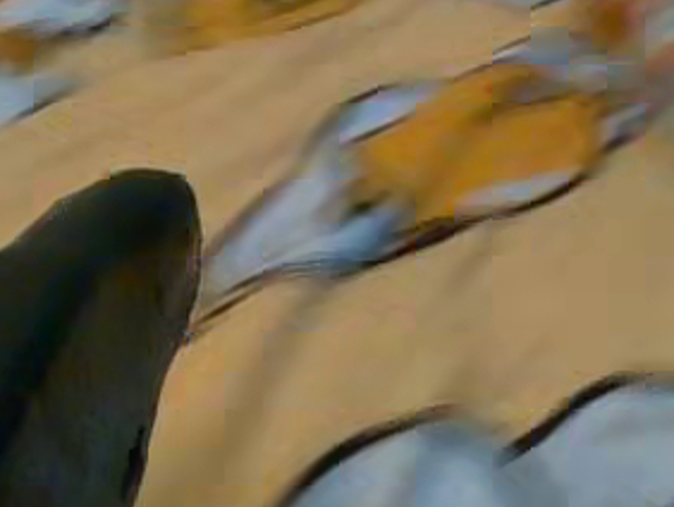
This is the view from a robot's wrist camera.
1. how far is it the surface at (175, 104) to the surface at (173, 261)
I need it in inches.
15.0 inches
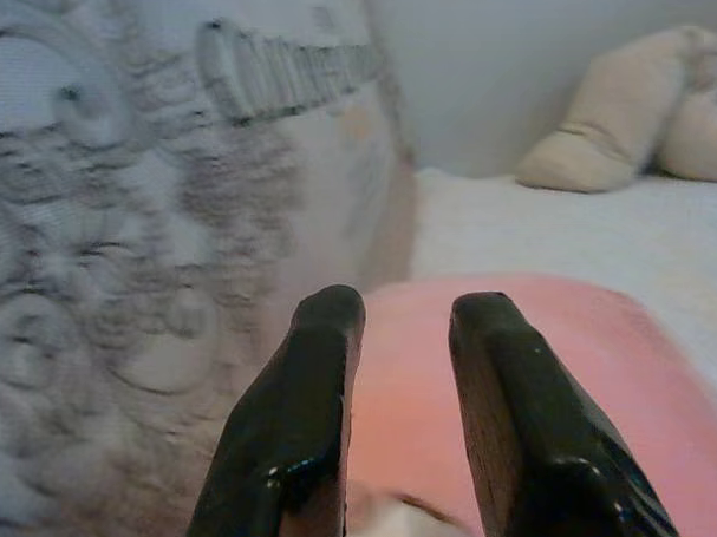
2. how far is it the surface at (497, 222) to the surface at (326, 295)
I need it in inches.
30.8 inches
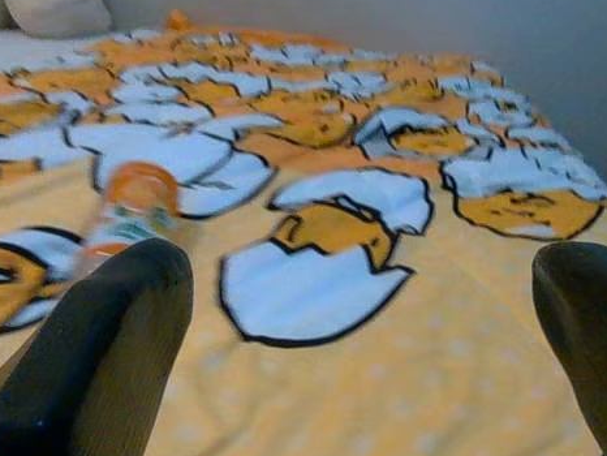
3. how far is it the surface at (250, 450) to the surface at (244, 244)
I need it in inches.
6.5 inches
